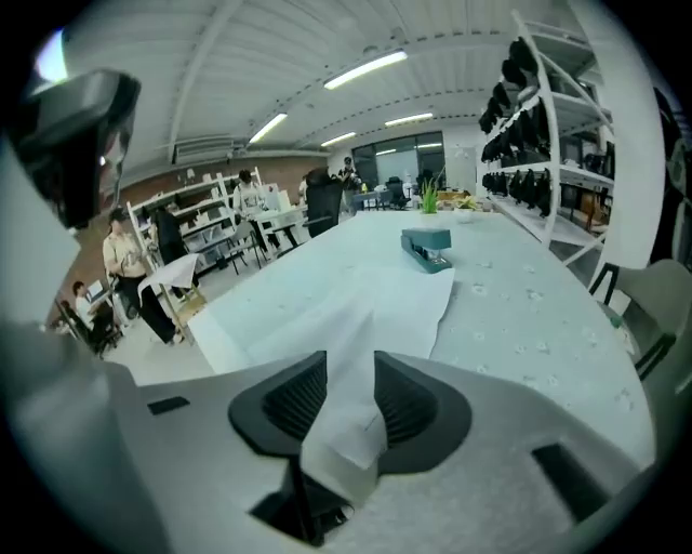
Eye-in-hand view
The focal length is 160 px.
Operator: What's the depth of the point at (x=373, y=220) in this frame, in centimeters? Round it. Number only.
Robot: 61
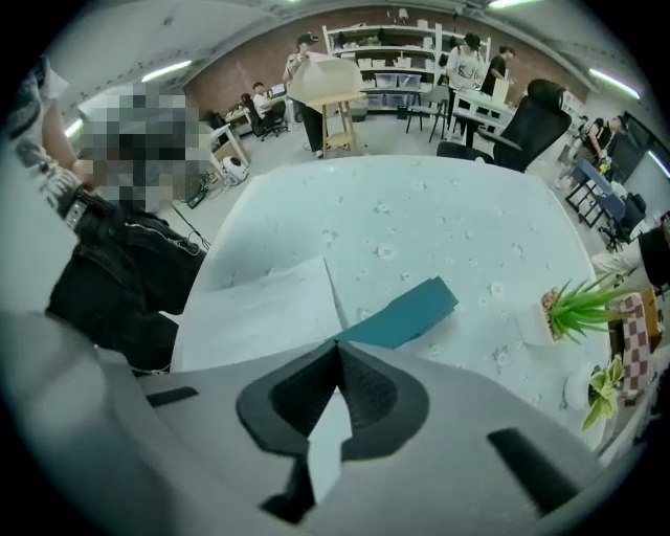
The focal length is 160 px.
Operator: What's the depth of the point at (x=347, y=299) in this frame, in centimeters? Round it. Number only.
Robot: 17
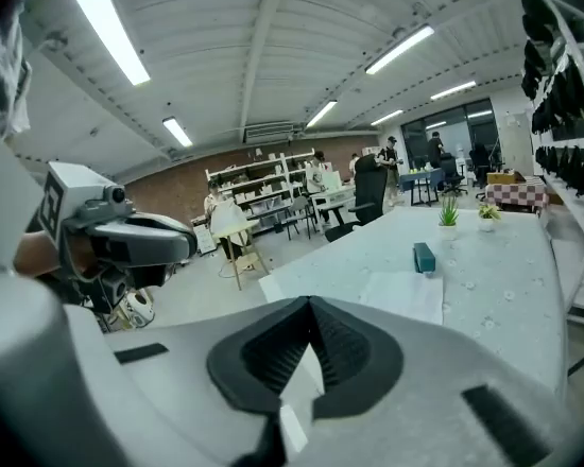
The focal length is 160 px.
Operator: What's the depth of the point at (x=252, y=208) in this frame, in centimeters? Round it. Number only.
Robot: 409
